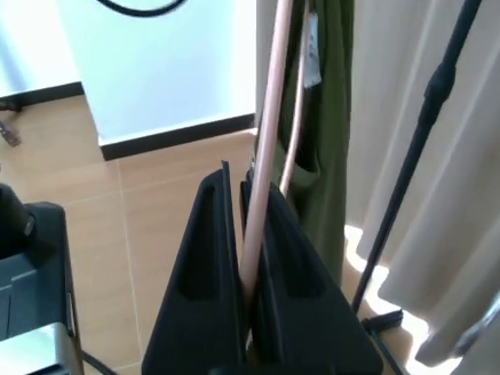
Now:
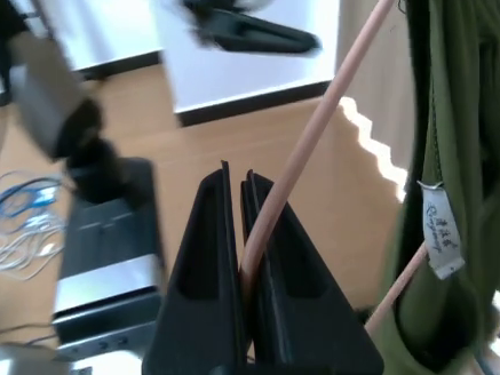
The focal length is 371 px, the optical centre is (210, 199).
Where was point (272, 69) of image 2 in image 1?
[197, 100]
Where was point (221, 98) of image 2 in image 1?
[146, 131]
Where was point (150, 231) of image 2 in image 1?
[57, 293]
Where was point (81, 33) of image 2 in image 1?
out of view
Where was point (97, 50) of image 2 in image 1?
[12, 78]
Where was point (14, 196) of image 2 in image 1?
out of view
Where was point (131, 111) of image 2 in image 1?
[50, 143]
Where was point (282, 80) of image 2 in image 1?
[207, 113]
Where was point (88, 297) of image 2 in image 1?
out of view
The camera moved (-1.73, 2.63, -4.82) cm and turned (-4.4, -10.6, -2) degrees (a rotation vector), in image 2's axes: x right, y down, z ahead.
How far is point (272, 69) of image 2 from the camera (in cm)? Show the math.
Same point in image 1: (197, 100)
Lens distortion: small
Without the rotation = (197, 100) rotated by (4.4, 10.6, 2) degrees = (271, 68)
Parallax in x = 271 − 272 = -1 px, too small to triangulate
Depth ≈ 184.1 cm
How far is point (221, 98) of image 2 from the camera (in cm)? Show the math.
Same point in image 1: (146, 131)
Lens distortion: small
Without the rotation = (146, 131) rotated by (4.4, 10.6, 2) degrees = (218, 101)
Parallax in x = 218 − 221 = -3 px, too small to triangulate
Depth ≈ 193.0 cm
